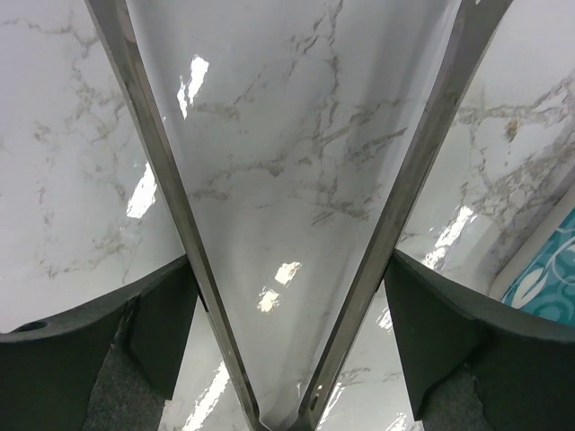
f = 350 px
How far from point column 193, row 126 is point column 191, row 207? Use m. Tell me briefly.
The distance is about 0.033 m.

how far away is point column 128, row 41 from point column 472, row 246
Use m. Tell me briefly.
They're about 0.165 m apart.

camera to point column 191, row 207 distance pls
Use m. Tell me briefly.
Roughly 0.144 m.

